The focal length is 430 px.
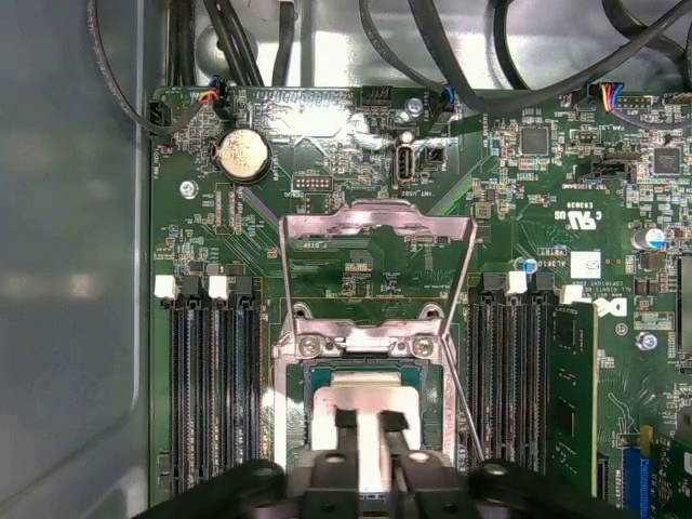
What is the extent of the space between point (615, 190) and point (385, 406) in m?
0.135

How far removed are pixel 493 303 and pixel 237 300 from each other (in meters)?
0.105

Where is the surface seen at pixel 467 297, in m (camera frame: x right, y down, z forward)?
(0.053, 0.014, 0.183)

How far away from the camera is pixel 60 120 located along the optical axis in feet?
0.412

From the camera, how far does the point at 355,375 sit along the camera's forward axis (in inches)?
6.87

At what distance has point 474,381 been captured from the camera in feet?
0.593

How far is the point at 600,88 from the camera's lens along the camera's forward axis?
0.167 meters

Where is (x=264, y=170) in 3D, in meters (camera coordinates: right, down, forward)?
(-0.033, -0.040, 0.178)

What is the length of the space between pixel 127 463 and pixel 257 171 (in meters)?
0.127

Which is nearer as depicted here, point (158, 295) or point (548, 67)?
point (158, 295)

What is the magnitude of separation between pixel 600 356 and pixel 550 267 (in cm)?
4.4

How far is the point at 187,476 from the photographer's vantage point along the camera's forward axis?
17.9 centimetres

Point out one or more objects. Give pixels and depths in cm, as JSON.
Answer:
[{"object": "motherboard socket", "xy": [290, 410], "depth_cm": 17.9}, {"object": "cpu", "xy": [369, 390], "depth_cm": 17.2}]

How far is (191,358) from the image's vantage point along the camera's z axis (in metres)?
0.179

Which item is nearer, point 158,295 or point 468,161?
point 158,295

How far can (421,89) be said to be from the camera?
185 millimetres

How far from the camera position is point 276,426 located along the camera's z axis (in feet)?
0.589
